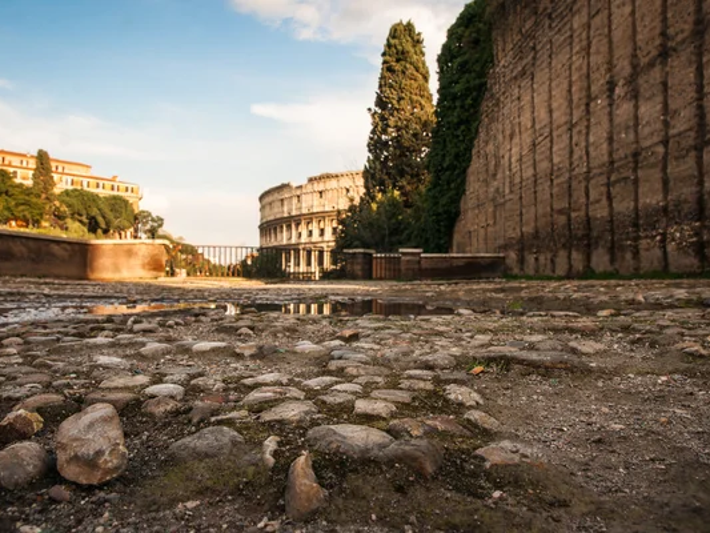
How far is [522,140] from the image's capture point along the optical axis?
15.1 m

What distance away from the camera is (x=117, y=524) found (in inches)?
33.3

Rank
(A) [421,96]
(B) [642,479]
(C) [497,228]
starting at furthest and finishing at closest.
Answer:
(A) [421,96] → (C) [497,228] → (B) [642,479]

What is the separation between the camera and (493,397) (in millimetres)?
1647

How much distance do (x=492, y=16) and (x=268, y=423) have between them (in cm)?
2038

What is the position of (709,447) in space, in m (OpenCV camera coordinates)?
(0.96, 0.49, 1.18)

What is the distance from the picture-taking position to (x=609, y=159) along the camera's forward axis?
10423 millimetres

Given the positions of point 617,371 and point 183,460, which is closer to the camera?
point 183,460

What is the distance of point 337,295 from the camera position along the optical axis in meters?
8.58

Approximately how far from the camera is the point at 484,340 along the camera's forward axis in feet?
9.07

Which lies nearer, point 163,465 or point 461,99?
point 163,465

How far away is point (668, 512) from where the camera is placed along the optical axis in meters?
0.91

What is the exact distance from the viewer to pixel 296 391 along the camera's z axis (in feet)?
5.44

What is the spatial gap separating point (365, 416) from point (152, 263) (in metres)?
14.8

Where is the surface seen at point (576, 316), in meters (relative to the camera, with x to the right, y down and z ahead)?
(2.04, 0.46, 4.00)

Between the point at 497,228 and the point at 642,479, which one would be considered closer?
the point at 642,479

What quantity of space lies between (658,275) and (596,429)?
906cm

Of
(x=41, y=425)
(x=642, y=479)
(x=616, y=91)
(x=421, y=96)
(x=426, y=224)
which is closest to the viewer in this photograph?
(x=642, y=479)

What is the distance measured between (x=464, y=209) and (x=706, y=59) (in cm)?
1225

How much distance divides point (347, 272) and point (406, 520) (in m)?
19.8

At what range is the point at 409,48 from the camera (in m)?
26.5

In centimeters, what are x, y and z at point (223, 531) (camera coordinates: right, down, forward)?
(-26, 52, 84)

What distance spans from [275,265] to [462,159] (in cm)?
1038
